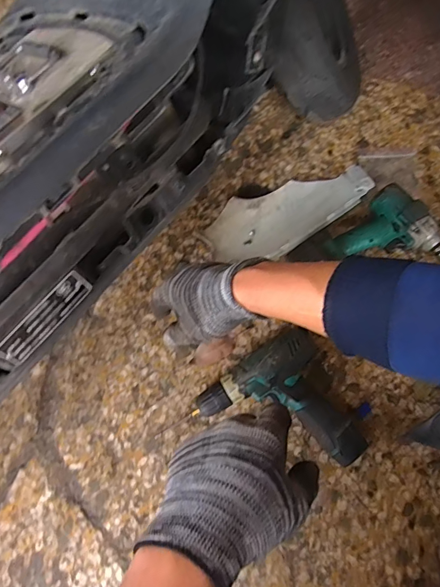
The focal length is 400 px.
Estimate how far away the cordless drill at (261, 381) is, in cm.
57.3
